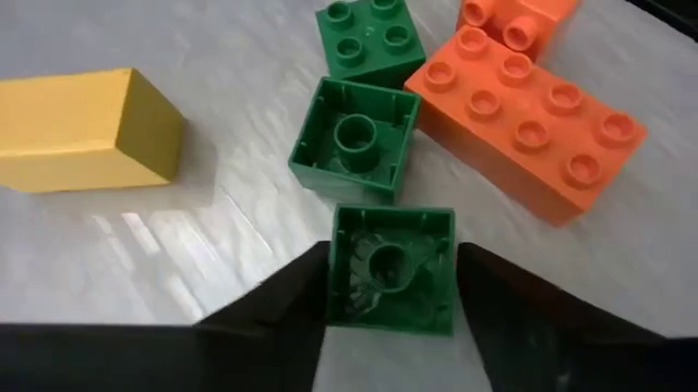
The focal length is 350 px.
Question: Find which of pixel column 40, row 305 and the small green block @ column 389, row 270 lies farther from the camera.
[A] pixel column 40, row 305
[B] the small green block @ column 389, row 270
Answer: [A]

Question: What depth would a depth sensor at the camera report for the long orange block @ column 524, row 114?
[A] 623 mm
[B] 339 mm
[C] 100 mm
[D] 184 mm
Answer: [C]

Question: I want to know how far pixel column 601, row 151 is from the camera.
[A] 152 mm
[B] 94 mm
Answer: [B]

